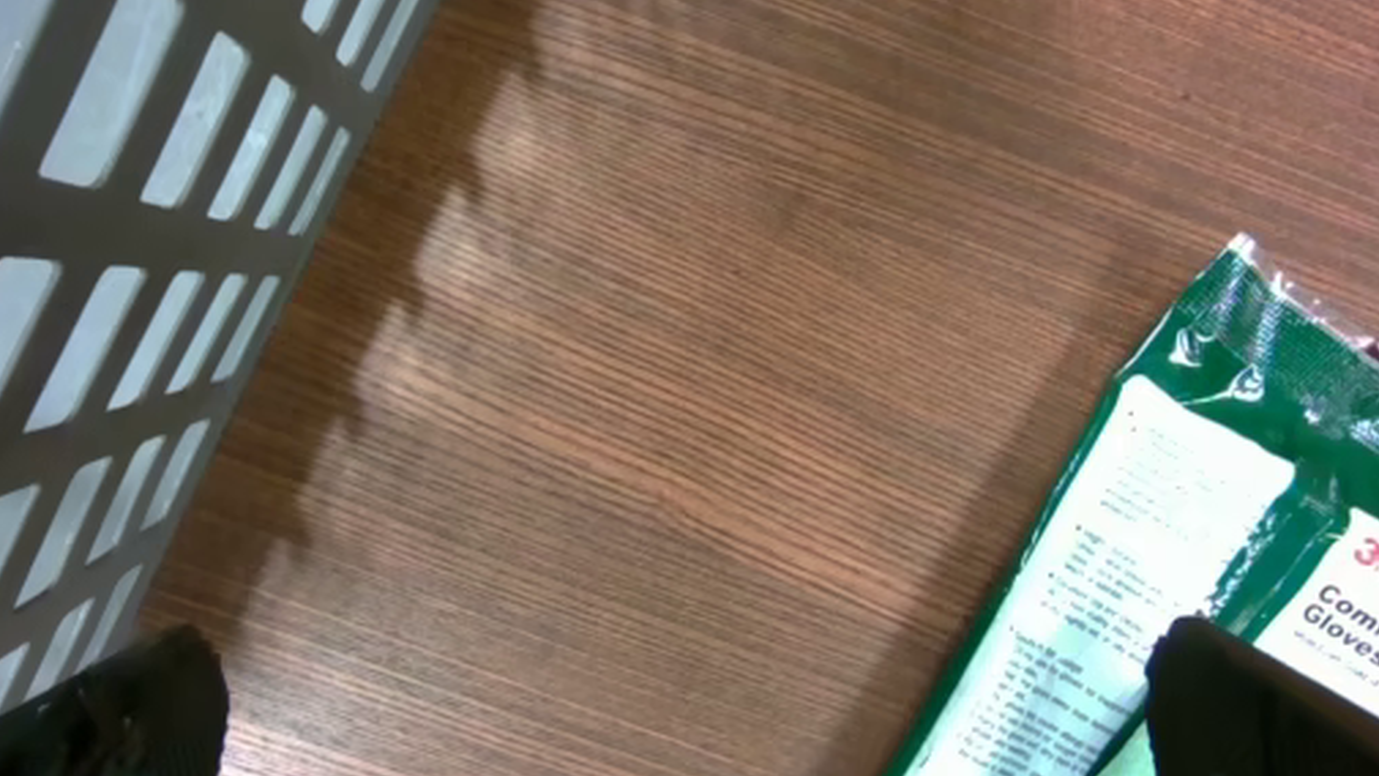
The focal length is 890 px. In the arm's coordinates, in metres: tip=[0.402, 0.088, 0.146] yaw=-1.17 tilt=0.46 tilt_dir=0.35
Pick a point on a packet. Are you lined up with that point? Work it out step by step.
Packet: at (1282, 498)
Going straight down, the gripper lands at: (670, 482)
Gap right in the picture ≈ 0.170 m
Gap up in the picture ≈ -0.002 m
Picture right, in the arm's axes = (cos(yaw), sin(yaw)) = (cos(-1.17), sin(-1.17)) = (0.390, -0.921)
Picture up, in the arm's axes = (-sin(yaw), cos(yaw)) = (0.921, 0.390)
Move = gap right × picture right + gap up × picture up = 0.170 × (0.390, -0.921) + (-0.002) × (0.921, 0.390) = (0.064, -0.157) m
Target = tip + move = (0.402, 0.088) + (0.064, -0.157) = (0.466, -0.069) m
Distance to move = √(0.064² + (-0.157)²) = 0.170 m
Lined up (within 0.02 m)? 0.170 ≥ 0.02, so no
